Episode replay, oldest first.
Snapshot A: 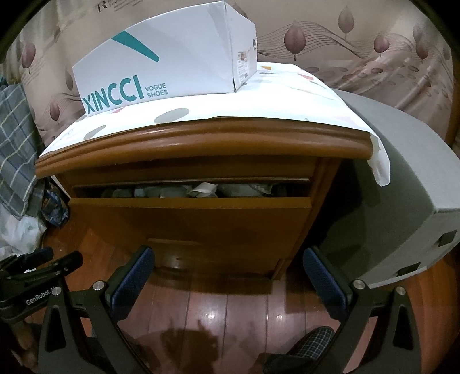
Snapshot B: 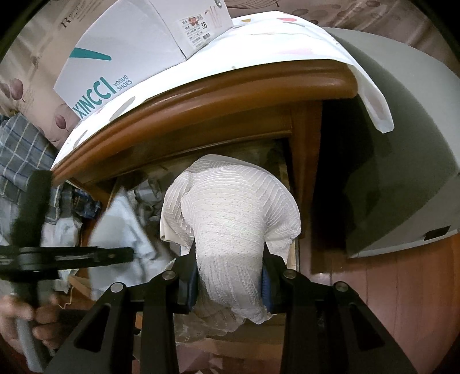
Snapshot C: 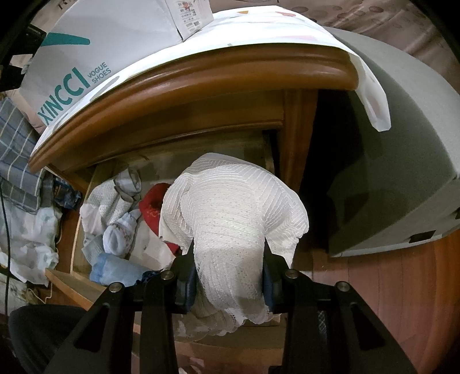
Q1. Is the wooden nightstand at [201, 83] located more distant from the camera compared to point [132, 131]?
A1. no

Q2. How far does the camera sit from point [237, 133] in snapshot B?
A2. 6.4 inches

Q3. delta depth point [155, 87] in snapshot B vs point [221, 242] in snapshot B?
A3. 0.8 inches

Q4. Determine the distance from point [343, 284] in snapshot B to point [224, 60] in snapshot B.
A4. 5.9 inches

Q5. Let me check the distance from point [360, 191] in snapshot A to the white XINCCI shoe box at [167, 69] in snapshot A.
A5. 13.5 inches

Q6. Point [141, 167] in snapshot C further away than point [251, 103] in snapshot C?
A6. yes

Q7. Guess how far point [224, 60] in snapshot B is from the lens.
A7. 3.8 inches

